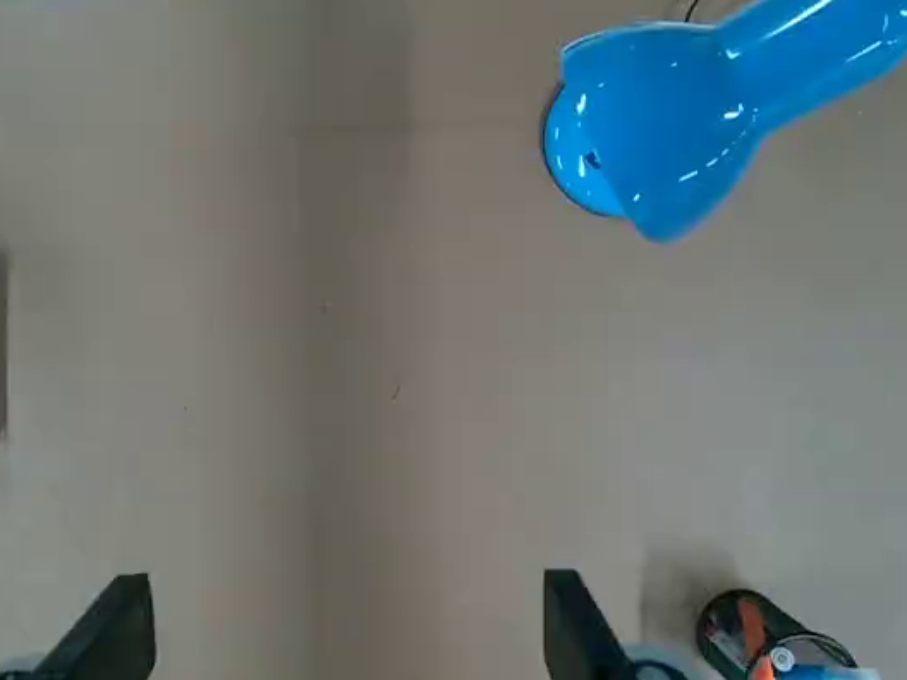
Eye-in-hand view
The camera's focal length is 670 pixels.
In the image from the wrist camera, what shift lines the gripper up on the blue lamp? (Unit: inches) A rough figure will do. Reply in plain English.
About 5 inches to the right and 6 inches up.
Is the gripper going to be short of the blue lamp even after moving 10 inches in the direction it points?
No
